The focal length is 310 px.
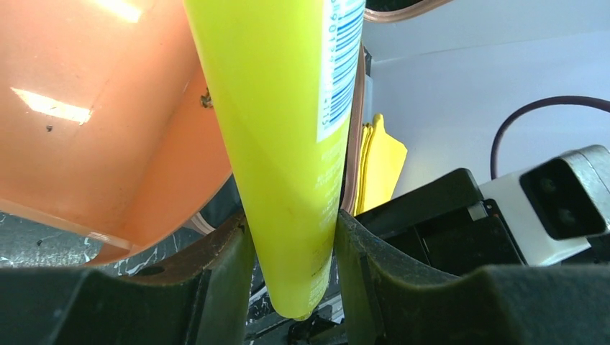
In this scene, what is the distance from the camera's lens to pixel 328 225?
4.43 inches

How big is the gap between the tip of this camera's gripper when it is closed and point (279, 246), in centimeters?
4.0

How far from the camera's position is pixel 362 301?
0.081 m

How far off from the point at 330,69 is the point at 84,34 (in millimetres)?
145

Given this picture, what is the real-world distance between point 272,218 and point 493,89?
960mm

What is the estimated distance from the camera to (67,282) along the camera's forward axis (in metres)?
0.033

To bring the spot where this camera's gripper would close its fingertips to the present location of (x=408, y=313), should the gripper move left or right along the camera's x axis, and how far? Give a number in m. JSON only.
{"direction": "right", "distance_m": 0.020}

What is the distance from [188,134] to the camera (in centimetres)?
17.8

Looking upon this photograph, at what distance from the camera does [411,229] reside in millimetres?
194

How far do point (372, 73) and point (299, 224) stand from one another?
1.034 m

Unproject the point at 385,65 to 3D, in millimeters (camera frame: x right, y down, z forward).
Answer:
(282, -363, 1019)

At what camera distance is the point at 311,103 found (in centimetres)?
6.6

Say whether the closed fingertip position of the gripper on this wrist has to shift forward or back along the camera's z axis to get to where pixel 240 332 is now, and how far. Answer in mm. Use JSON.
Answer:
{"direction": "back", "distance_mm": 41}

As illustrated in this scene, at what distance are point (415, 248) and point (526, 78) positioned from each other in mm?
865

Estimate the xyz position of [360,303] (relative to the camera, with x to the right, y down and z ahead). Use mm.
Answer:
(16, 35, 83)

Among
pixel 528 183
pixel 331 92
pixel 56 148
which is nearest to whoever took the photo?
pixel 331 92

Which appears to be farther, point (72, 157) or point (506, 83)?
point (506, 83)

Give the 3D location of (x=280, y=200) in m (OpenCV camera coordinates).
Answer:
(-0.005, 0.007, 0.089)

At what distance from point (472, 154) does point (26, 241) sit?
0.939 metres

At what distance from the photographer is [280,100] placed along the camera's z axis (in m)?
0.063

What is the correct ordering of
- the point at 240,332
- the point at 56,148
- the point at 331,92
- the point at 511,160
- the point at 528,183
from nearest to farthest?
the point at 331,92
the point at 240,332
the point at 56,148
the point at 528,183
the point at 511,160

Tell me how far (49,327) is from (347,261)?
8.4 cm

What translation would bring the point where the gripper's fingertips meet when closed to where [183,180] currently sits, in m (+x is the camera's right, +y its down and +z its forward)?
(-0.057, -0.015, 0.011)

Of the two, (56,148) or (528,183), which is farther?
(528,183)

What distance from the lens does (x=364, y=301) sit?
0.078m

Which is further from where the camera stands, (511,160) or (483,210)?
(511,160)

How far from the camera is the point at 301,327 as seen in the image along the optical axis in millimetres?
691
